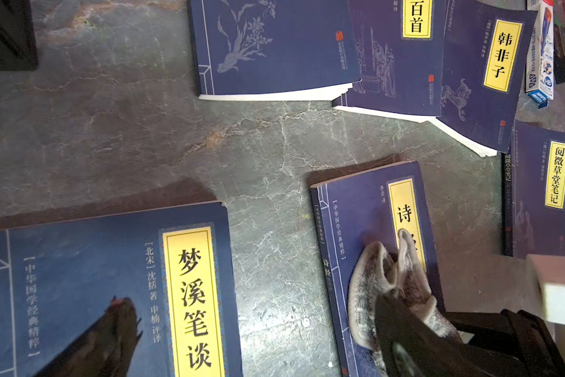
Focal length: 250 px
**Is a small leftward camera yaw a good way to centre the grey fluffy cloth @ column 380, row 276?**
no

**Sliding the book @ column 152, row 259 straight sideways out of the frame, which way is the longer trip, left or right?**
right

